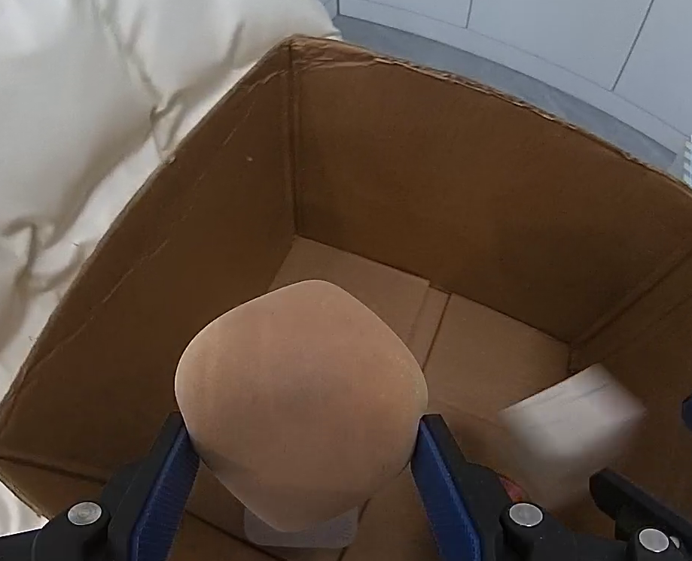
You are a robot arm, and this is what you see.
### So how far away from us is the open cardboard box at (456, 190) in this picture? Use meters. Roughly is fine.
~0.31 m

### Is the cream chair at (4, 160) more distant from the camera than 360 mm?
no

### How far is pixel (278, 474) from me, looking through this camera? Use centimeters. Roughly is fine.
~10 cm

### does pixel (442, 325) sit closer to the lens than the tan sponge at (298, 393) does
no

